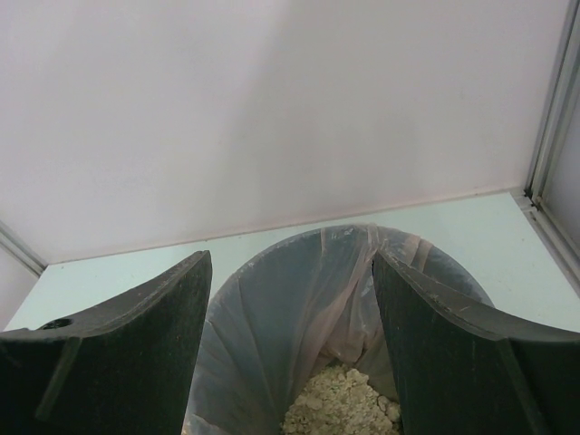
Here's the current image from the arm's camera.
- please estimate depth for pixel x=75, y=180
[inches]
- Around 28.7 inches.
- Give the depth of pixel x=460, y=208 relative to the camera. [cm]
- 70.2 centimeters.
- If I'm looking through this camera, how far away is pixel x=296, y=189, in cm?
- Estimated at 73.1 centimeters.
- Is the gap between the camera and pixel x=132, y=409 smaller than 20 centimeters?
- yes
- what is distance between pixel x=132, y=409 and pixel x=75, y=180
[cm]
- Roughly 78.0 centimeters in a straight line.
